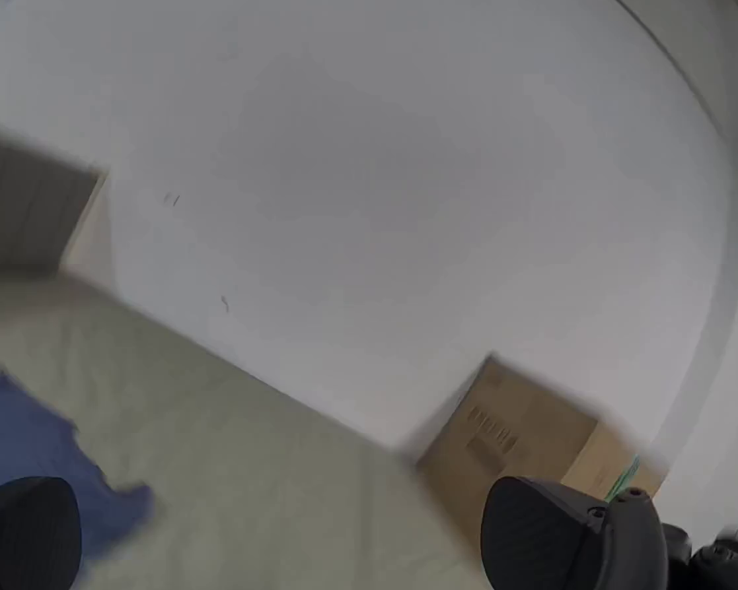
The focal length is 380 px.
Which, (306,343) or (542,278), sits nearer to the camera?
(306,343)

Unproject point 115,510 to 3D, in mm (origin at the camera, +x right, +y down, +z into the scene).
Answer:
(-299, 273, 338)

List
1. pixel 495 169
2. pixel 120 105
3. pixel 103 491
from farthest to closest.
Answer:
pixel 495 169 → pixel 120 105 → pixel 103 491

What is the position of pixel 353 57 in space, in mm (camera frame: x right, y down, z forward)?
(-13, -845, 1177)

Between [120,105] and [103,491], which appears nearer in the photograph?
[103,491]

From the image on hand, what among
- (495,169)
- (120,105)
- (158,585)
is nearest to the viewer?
(158,585)

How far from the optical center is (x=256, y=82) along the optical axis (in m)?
1.11

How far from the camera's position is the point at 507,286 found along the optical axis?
1.38 metres

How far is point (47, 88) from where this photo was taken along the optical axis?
35.46 inches

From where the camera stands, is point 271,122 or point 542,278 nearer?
point 271,122

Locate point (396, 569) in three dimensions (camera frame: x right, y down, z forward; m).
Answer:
(0.083, 0.532, 0.615)

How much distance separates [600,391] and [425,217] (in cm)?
116.0

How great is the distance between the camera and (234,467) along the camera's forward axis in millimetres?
619

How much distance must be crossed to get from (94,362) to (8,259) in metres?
0.44

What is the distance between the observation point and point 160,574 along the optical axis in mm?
300

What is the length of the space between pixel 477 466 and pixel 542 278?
29.33 inches

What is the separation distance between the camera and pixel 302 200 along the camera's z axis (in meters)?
1.18

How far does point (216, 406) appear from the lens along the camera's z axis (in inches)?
31.65

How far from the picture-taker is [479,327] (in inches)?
53.83

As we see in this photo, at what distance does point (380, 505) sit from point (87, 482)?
69.0 centimetres

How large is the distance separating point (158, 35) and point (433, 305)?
140.0 centimetres

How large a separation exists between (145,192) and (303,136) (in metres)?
0.56

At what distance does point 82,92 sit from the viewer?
94.7 cm
